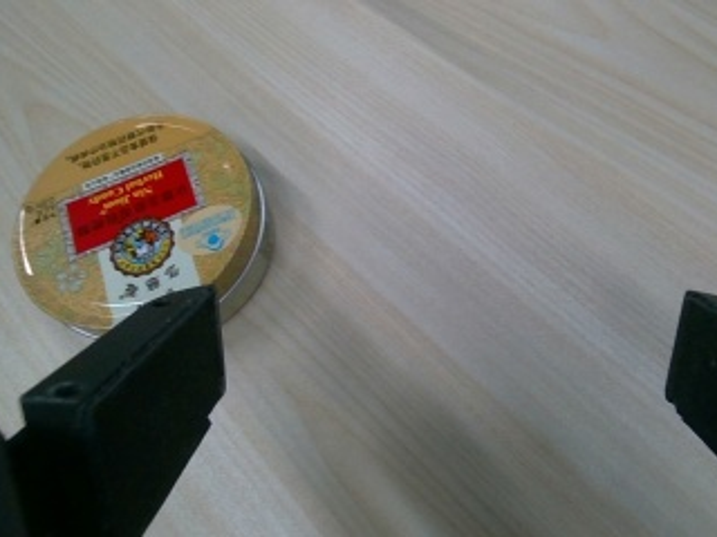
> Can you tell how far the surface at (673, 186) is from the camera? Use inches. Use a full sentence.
The range from the camera to the surface at (673, 186) is 6.0 in.
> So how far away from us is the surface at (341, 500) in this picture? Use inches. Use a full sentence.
Seen from the camera, the surface at (341, 500) lies at a depth of 5.2 in.
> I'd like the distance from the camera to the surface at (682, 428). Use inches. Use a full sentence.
The surface at (682, 428) has a depth from the camera of 5.0 in.
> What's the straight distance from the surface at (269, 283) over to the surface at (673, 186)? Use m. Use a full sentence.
The Euclidean distance from the surface at (269, 283) to the surface at (673, 186) measures 0.135 m.
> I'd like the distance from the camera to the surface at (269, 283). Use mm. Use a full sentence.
The range from the camera to the surface at (269, 283) is 157 mm.
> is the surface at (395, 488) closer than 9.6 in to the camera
yes
